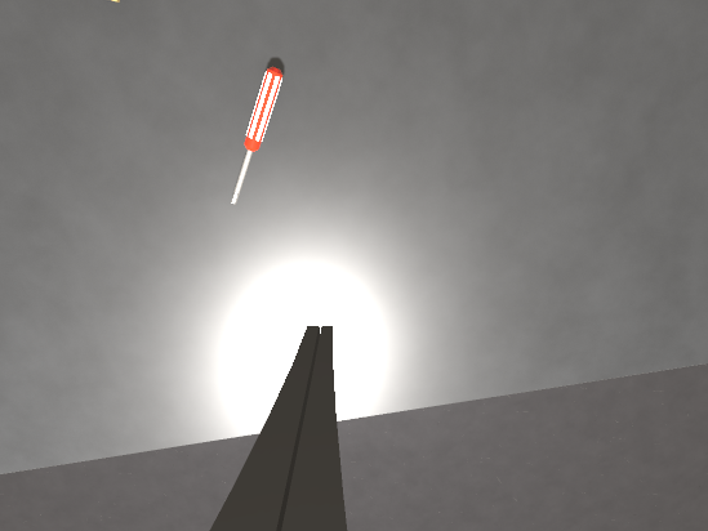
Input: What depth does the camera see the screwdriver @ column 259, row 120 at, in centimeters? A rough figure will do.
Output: around 37 cm
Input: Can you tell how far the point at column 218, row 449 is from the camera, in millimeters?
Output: around 1273 mm
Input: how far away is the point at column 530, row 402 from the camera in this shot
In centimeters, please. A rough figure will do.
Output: around 123 cm
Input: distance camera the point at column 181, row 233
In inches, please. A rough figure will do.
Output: around 16 in
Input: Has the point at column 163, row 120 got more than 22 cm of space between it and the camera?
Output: yes
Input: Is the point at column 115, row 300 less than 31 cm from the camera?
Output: no
